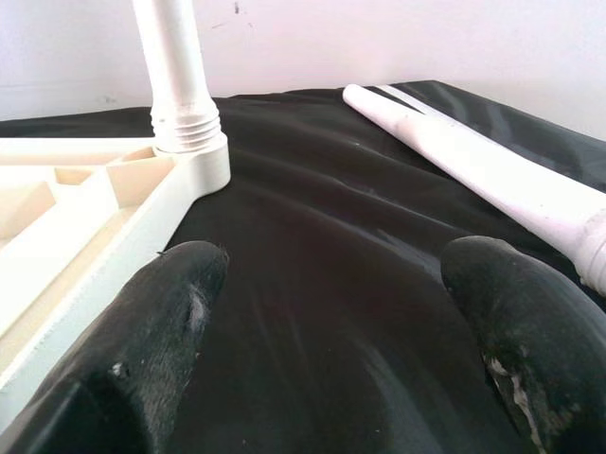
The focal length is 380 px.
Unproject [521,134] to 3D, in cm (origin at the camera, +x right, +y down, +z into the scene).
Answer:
(21.3, -8.5, 37.1)

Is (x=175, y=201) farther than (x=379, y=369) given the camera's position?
Yes

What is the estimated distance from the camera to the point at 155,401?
62mm

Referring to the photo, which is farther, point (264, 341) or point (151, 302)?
point (264, 341)

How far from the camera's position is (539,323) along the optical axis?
0.214ft

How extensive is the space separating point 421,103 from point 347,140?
164 millimetres

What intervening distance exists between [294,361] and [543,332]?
0.345 feet

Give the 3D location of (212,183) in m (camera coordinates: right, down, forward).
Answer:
(-0.067, -0.028, 0.285)

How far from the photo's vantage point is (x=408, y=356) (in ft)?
0.501

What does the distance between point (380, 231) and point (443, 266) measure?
0.138 m

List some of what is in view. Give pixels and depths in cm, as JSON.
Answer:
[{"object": "loose leg", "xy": [473, 161], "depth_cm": 27.7}]

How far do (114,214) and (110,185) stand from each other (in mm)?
20

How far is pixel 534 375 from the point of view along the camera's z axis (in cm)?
6.4

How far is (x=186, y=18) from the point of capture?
250 millimetres

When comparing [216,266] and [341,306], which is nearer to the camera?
[216,266]

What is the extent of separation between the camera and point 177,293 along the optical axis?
0.073 m

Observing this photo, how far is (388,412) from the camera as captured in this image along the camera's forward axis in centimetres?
13.2

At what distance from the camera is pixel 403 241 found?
22.1 centimetres
